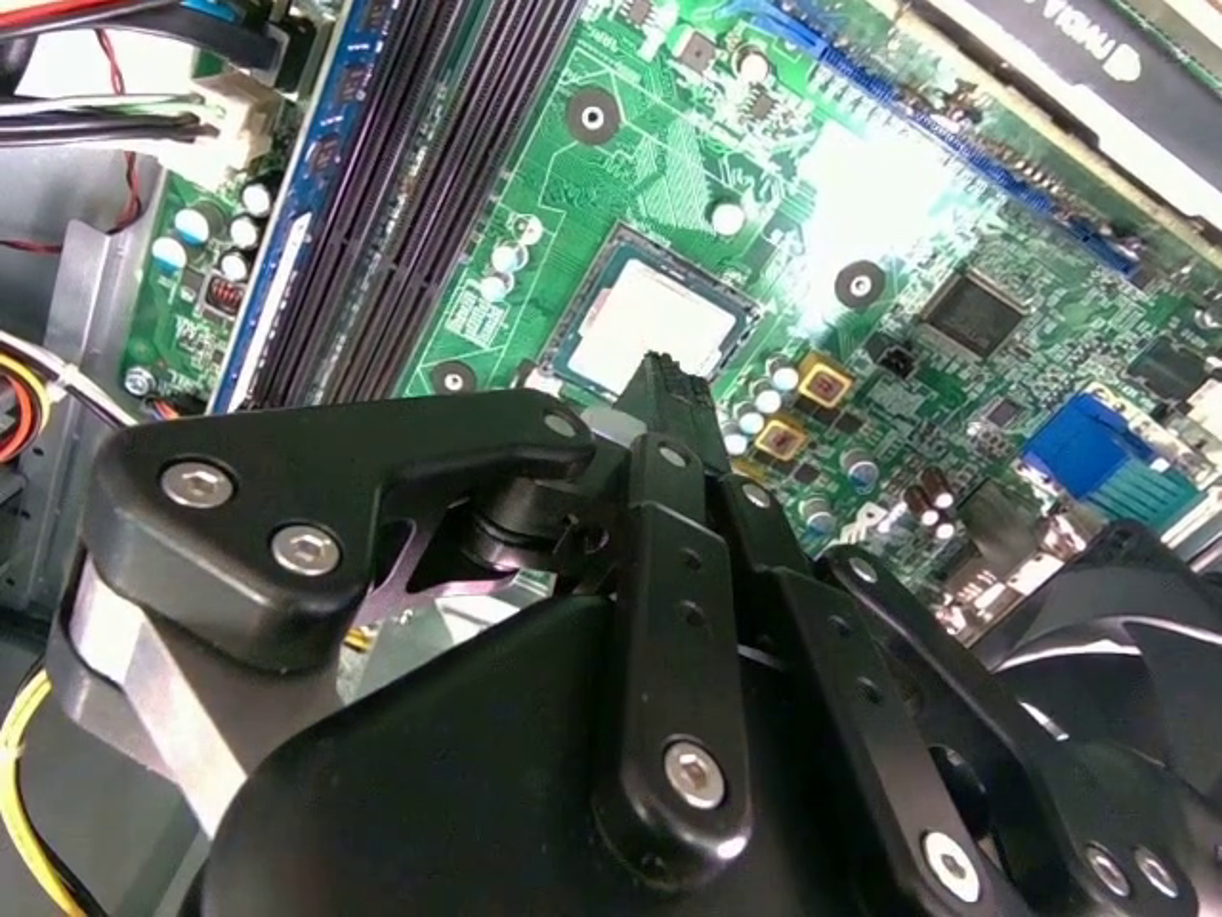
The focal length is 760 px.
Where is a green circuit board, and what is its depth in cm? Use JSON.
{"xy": [833, 186], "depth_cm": 17.4}
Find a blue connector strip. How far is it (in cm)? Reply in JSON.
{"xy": [329, 132], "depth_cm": 15.0}
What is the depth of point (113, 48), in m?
0.16
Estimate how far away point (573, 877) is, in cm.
5.8
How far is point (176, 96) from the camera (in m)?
0.14
